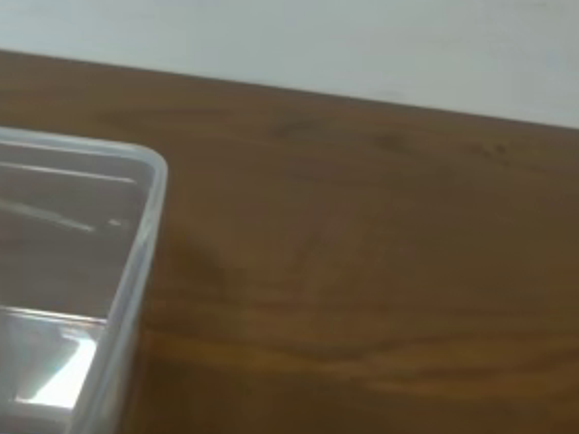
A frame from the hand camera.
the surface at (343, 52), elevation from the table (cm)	4.1
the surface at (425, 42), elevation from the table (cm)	6.1
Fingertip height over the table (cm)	16.9
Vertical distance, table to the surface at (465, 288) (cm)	0.0
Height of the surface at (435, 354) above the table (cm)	0.0
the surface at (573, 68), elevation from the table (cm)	5.7
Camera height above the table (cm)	24.8
